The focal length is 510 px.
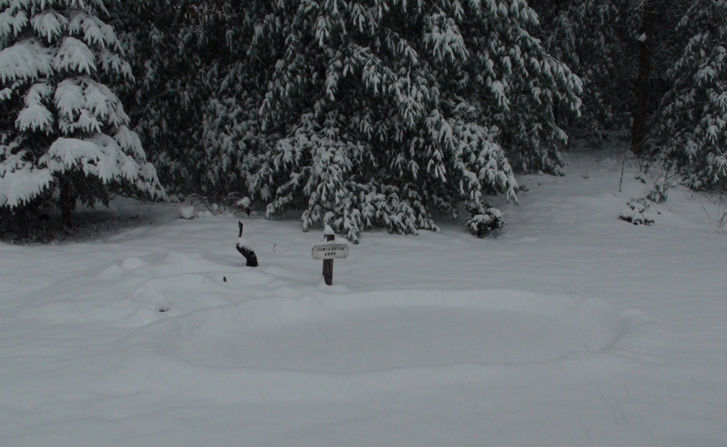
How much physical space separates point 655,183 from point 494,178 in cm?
508

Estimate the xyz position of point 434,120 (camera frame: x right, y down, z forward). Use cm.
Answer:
(112, -163, 813)

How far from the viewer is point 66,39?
698 centimetres

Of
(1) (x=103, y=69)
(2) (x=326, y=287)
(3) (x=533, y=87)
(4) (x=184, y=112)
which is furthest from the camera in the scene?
(4) (x=184, y=112)

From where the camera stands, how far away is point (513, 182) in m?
8.30

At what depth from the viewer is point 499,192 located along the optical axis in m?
9.82

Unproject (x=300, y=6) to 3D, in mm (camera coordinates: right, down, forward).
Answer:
(-989, -3400, 8062)

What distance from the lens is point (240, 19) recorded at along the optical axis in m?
10.1

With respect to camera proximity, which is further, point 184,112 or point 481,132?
point 184,112

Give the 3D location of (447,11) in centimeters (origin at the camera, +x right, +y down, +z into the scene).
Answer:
(133, -333, 810)

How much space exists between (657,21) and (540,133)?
6.39 meters

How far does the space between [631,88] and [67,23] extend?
16112 millimetres

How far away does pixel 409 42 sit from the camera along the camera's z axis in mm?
8531

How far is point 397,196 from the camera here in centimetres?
861

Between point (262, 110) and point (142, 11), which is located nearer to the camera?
point (262, 110)

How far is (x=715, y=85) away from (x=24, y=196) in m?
13.3

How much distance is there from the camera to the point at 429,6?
8.20 m

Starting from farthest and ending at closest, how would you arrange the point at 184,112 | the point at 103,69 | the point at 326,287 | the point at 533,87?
the point at 184,112 → the point at 533,87 → the point at 103,69 → the point at 326,287

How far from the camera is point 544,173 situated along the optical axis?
43.1 feet

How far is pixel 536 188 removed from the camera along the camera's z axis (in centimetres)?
1195

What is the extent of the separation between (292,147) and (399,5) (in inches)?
111

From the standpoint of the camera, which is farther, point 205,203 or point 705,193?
point 705,193

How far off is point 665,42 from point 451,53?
10596 millimetres
